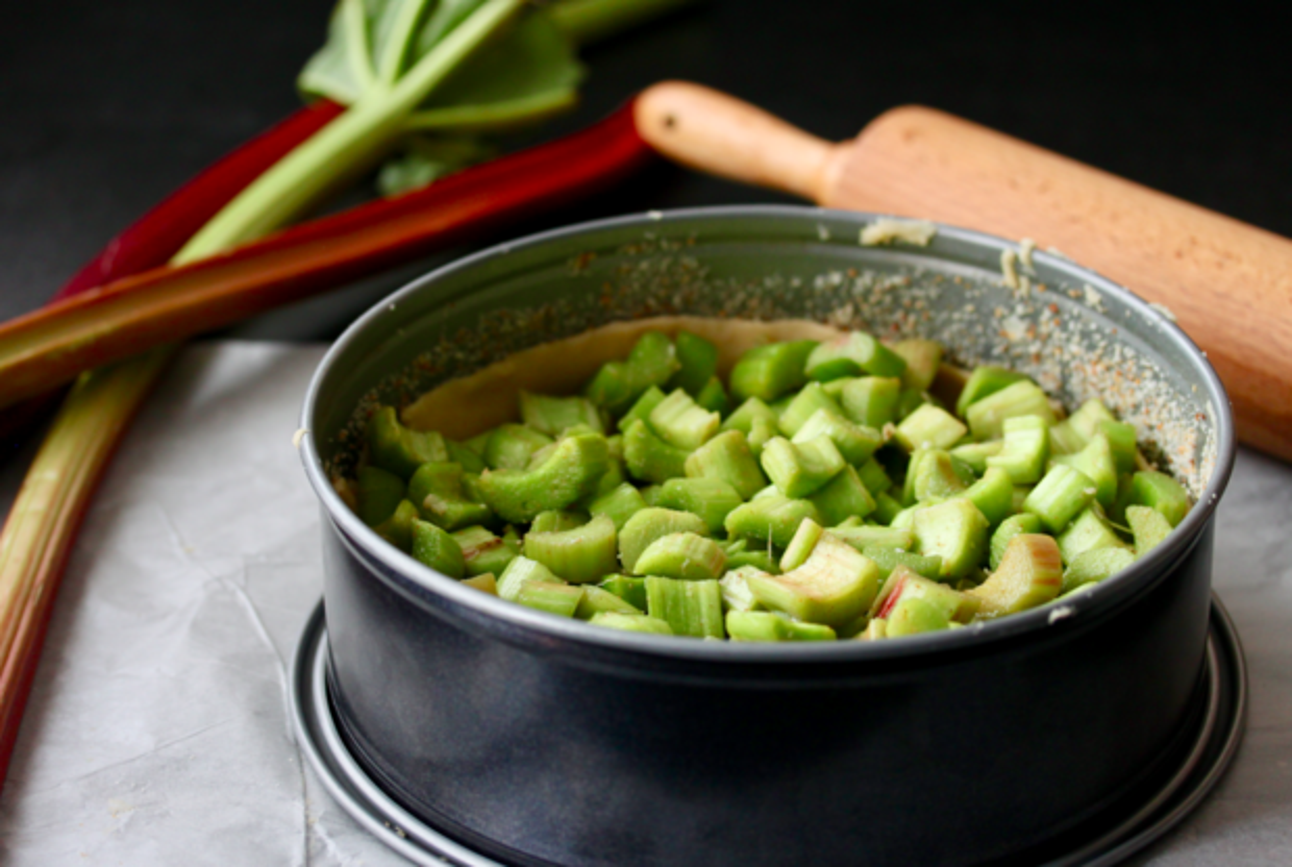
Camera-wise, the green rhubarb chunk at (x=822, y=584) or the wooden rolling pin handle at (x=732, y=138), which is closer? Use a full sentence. Between the green rhubarb chunk at (x=822, y=584) and the wooden rolling pin handle at (x=732, y=138), the one that comes first in depth is the green rhubarb chunk.
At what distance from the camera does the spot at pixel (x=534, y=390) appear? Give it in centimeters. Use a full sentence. The range from the camera to the spot at pixel (x=534, y=390) is 57.6 cm.
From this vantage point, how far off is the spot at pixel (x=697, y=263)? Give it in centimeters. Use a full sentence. Looking through the camera, the spot at pixel (x=697, y=263) is about 57.2 cm away.
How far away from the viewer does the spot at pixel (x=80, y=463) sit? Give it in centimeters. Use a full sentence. In this image, the depth of the spot at pixel (x=80, y=463) is roughly 59.1 cm.
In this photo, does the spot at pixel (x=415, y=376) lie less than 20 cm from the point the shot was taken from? No
